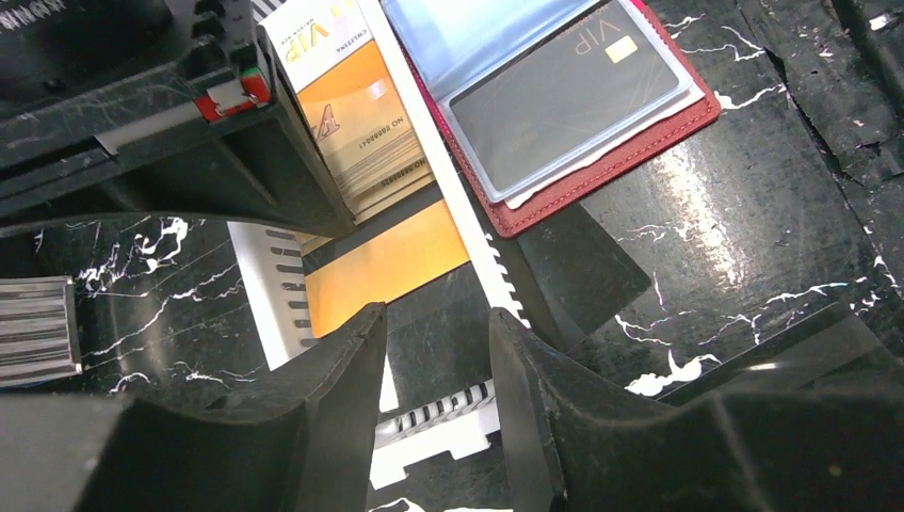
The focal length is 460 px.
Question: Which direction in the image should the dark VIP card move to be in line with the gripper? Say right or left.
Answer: Left.

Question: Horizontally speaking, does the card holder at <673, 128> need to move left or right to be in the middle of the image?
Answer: Left.

